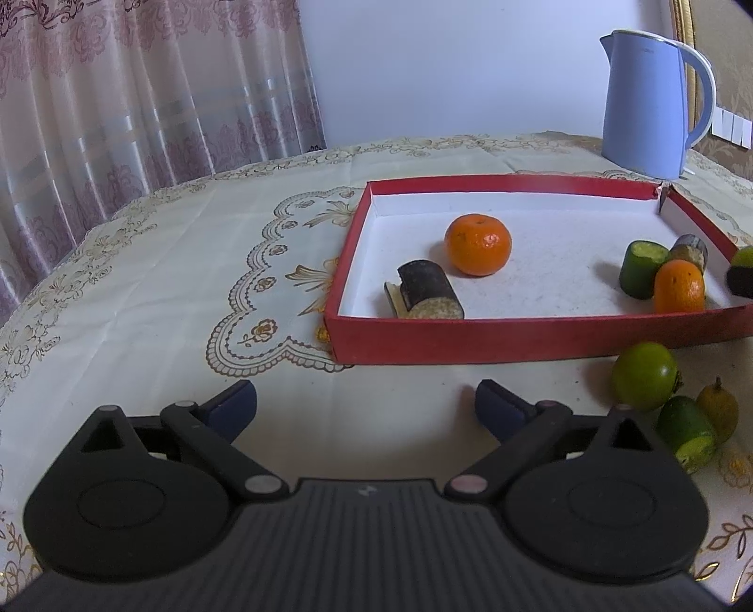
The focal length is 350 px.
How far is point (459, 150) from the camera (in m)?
0.48
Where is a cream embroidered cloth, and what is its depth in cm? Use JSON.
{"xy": [202, 287], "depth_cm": 26.4}
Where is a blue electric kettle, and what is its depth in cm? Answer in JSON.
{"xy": [647, 139], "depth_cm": 35.0}
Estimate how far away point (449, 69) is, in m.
0.92
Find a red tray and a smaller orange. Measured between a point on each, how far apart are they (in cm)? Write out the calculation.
Red tray: pixel (555, 302), depth ≈ 19.3 cm
Smaller orange: pixel (476, 241), depth ≈ 20.5 cm
Offset across the image ≈ 6.1 cm
Depth offset = 20.5 - 19.3 = 1.2 cm
Straight-line distance = √(offset across the image² + depth offset²) = √(6.1² + 1.2²) = 6.2 cm
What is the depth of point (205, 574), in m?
0.04
